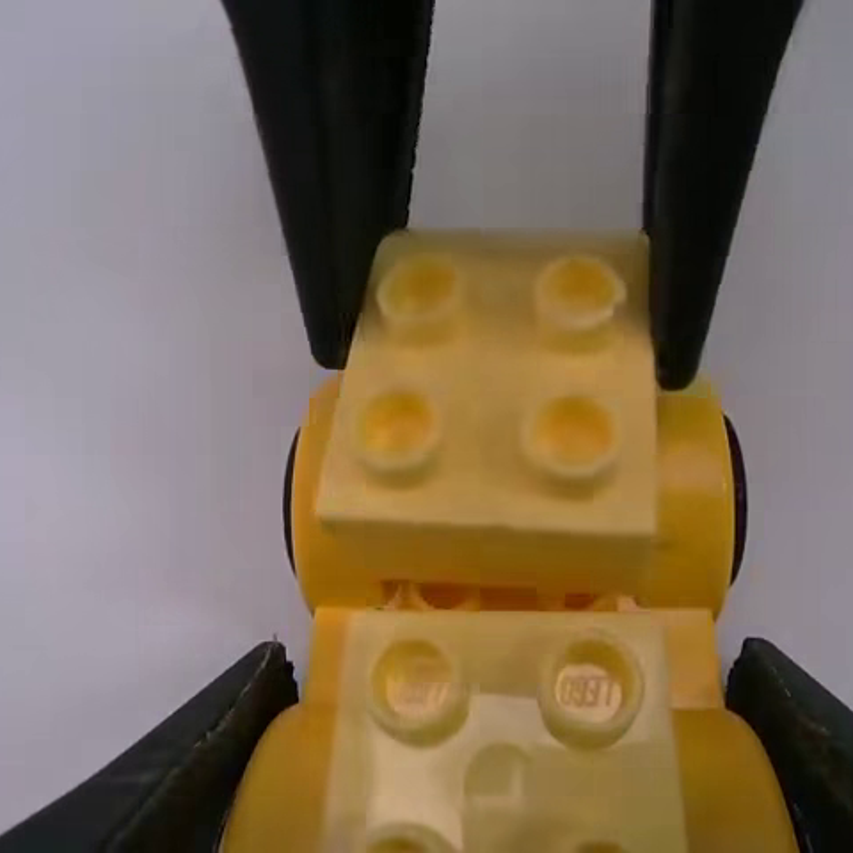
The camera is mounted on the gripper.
Alignment to the yellow blocks seen at (487, 480), two components please: lateral and vertical. 0.001 metres to the left / 0.040 metres up.
